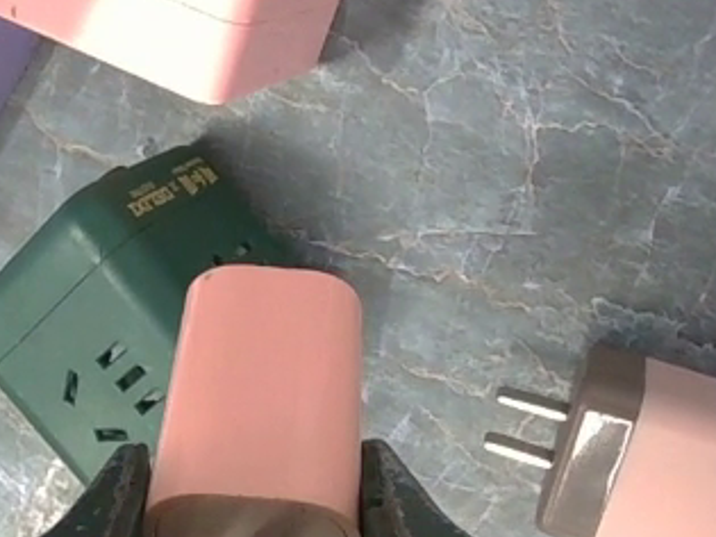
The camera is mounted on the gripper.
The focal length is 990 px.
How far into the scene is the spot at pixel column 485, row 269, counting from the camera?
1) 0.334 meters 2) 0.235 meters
2

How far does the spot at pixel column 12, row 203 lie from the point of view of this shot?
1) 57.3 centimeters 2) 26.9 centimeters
2

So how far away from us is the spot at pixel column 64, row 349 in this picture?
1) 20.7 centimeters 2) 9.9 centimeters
1

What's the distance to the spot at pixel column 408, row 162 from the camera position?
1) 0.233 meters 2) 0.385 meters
1

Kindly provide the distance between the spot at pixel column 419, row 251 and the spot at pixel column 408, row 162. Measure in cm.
2.1 centimeters

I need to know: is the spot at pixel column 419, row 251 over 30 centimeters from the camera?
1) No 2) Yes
1

